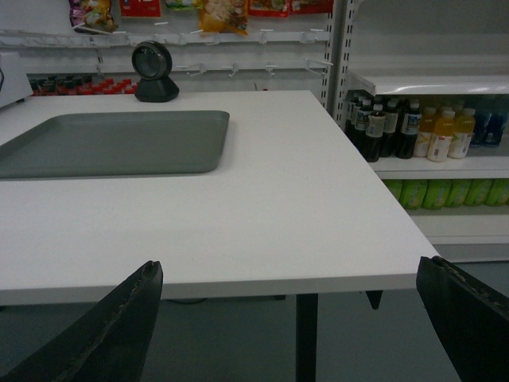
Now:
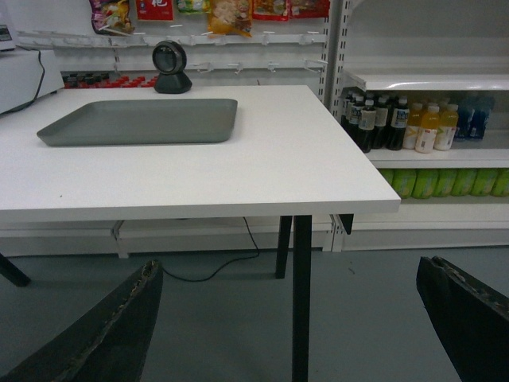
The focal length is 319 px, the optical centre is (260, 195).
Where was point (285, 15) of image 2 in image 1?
[284, 10]
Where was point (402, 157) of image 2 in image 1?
[413, 167]
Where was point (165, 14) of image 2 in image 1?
[152, 10]
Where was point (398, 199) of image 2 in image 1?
hidden
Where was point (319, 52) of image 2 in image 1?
[322, 51]
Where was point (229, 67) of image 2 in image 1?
[223, 68]
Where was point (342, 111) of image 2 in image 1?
[347, 115]
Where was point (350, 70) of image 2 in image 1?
[356, 71]
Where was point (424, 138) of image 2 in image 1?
[437, 145]
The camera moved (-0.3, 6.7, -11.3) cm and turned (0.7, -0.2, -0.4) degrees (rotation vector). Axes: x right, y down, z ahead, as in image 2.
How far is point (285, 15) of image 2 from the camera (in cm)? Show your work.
Match in image 1: (284, 10)
Lens distortion: small
Without the rotation = (284, 10) rotated by (-0.7, 0.2, 0.4) degrees = (286, 15)
Disparity in x = 286 - 285 = 1 px, too small to triangulate
Depth ~ 126.4 cm
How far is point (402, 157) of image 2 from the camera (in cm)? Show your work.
Match in image 1: (413, 167)
Lens distortion: small
Without the rotation = (413, 167) rotated by (-0.7, 0.2, 0.4) degrees = (414, 172)
Disparity in y = 172 - 157 = 15 px
Pixels from centre = 172 - 195 = -23 px
Depth = (focal length * move down - pixels from centre * move ahead) / disparity = (319 * 6.7 - (-23) * (-11.3)) / 15 = (2137.3 - 259.9) / 15 = 1877.4 / 15 = 125.2 cm
